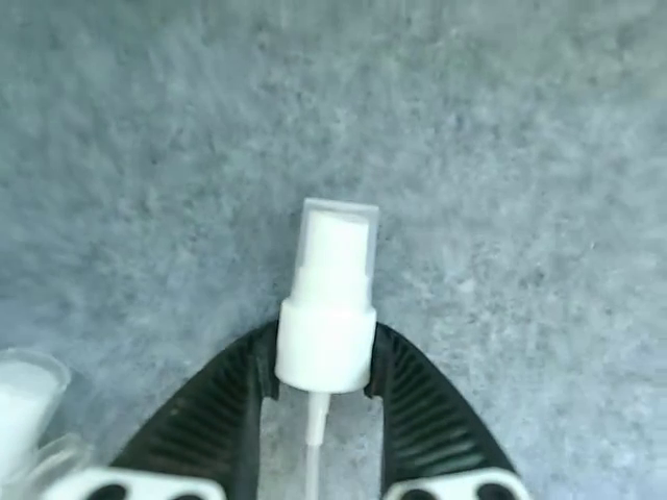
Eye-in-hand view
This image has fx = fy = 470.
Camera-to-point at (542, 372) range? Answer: It's roughly 0.129 meters from the lens.
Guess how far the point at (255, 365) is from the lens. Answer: 0.106 meters or so.
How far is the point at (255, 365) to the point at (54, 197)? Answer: 0.066 meters or so.
